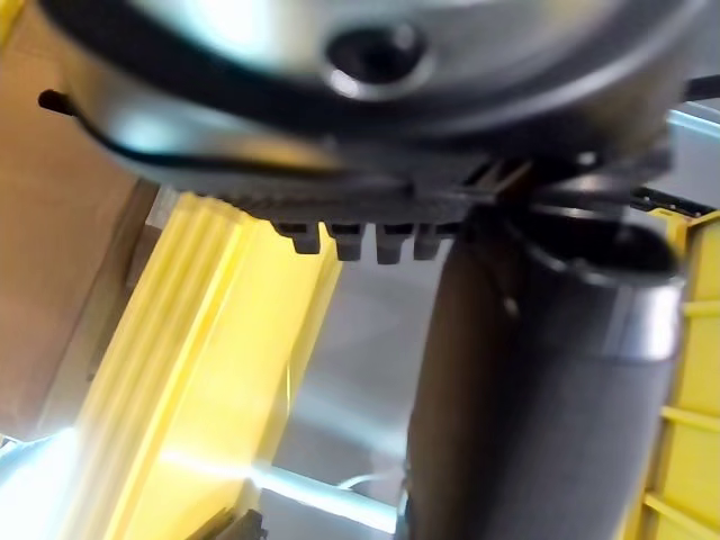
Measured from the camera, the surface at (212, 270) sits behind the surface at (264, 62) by 0.157 meters.
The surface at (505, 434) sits 0.050 meters from the camera.
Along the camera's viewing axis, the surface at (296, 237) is 0.125 meters out.
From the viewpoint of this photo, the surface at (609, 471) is 0.048 meters away.
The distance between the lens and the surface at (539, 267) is 0.046 meters.
